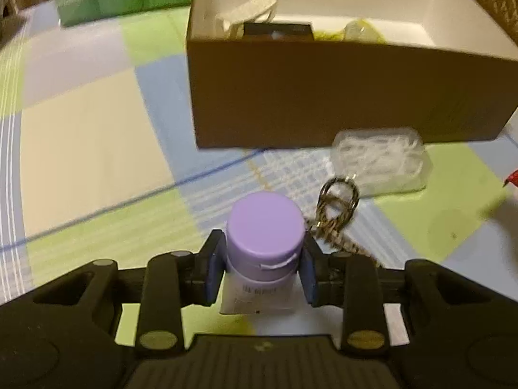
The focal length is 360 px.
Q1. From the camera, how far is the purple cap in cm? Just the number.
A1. 12.0

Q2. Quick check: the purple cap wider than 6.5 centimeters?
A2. No

